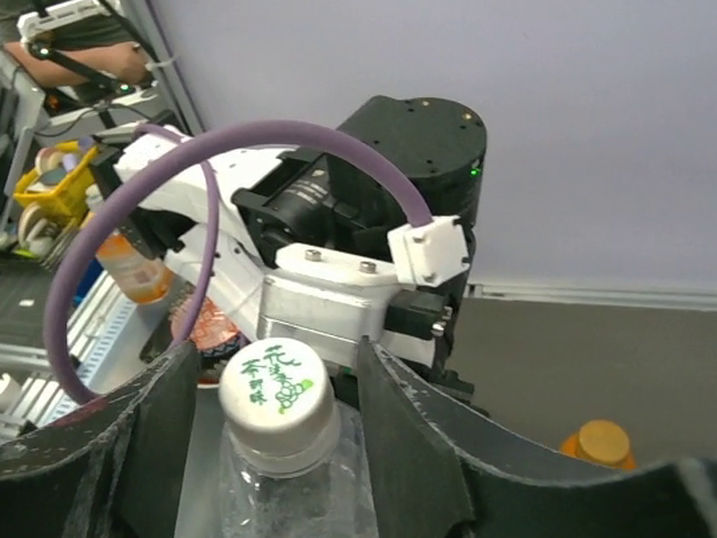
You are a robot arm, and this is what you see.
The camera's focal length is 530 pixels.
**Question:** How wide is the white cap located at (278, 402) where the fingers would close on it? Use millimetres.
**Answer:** 27 millimetres

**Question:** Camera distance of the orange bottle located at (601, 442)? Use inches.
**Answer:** 17.4 inches

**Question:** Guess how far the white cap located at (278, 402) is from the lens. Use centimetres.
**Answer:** 13.2 centimetres

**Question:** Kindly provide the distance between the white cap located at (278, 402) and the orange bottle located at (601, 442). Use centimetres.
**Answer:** 42.6 centimetres

